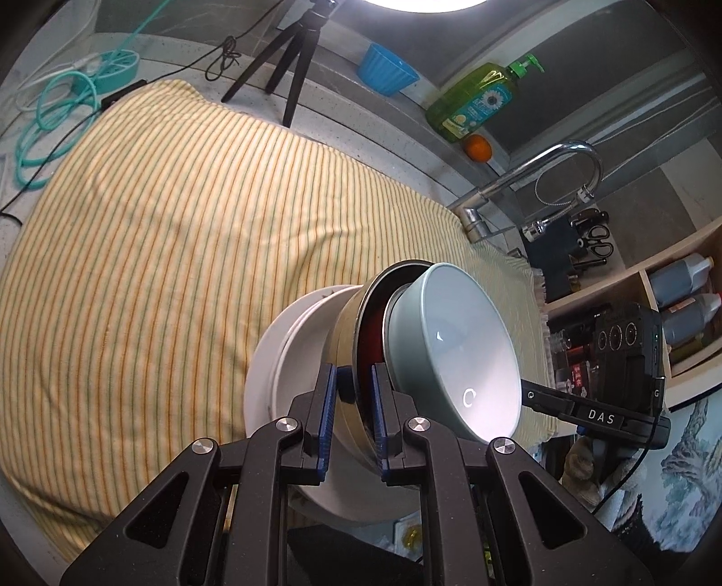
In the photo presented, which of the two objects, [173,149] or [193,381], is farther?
[173,149]

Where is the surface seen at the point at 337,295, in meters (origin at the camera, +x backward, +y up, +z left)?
(-0.170, 0.003, 0.012)

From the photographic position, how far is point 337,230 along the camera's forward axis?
0.839 feet

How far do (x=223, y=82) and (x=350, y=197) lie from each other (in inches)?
11.10

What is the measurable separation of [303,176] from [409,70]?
0.33 m

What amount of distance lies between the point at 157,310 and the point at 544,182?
32.81 inches

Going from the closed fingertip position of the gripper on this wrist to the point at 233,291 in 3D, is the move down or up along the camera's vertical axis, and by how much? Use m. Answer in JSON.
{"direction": "up", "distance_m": 0.040}

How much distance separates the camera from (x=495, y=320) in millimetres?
162

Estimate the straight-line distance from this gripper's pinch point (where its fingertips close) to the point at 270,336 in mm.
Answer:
62

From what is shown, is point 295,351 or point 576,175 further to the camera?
point 576,175

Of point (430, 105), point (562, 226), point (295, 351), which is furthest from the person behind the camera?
point (562, 226)

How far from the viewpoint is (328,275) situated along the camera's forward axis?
9.27 inches

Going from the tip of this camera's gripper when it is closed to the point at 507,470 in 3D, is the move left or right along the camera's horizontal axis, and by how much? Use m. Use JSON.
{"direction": "right", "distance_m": 0.040}

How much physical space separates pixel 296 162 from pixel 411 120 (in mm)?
268

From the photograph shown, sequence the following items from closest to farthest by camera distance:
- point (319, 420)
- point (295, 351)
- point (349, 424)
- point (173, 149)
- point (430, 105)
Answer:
point (319, 420) < point (349, 424) < point (295, 351) < point (173, 149) < point (430, 105)

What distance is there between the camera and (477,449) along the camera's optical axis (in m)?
0.07

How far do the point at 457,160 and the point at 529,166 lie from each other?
0.18 meters

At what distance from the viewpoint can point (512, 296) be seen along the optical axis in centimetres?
46.8

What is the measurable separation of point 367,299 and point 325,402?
5.4 centimetres

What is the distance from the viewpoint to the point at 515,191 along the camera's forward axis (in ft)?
2.14

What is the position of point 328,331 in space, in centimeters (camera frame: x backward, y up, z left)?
(-16.3, -1.8, 1.7)

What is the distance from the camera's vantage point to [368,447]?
0.10 metres

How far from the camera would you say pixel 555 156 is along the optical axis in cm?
28.7

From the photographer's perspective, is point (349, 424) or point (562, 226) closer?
point (349, 424)

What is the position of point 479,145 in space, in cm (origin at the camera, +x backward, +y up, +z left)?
(-46.5, 31.6, -25.0)

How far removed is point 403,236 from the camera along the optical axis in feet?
1.04

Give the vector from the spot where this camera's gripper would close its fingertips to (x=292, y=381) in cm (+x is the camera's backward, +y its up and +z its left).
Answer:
(-0.8, -0.8, 3.4)
